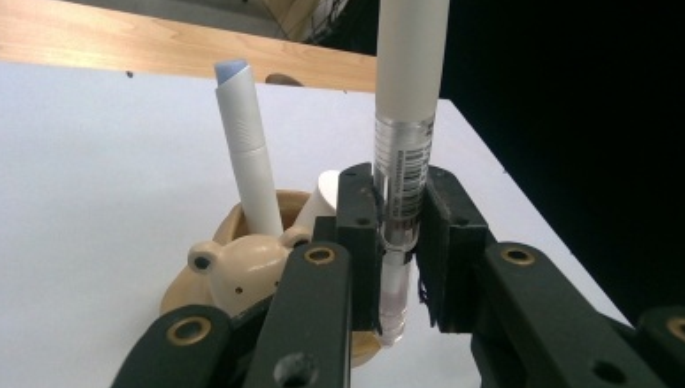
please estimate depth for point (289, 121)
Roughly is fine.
321 millimeters
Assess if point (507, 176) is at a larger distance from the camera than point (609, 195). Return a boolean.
False
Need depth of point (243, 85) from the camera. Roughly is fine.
121 millimeters
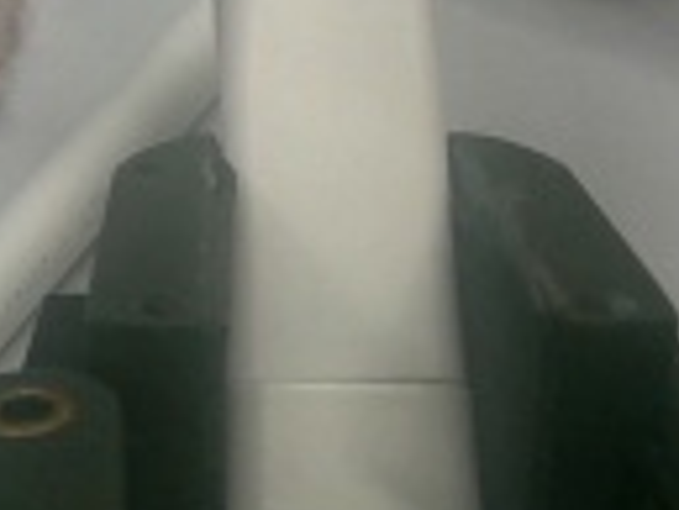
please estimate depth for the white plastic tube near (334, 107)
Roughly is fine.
90 millimeters
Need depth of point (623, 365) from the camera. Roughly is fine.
72 millimeters
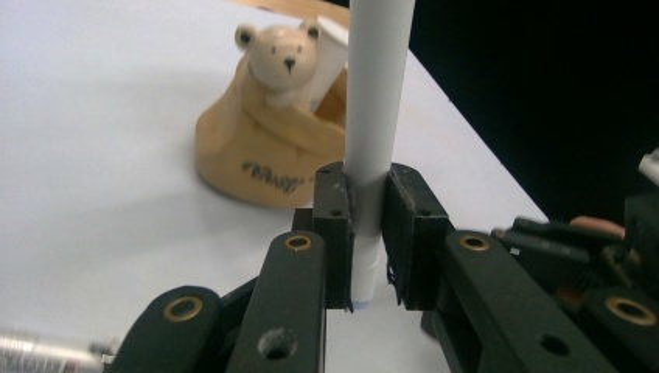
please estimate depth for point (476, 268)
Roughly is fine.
64 millimeters
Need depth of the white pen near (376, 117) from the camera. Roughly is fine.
88 millimeters
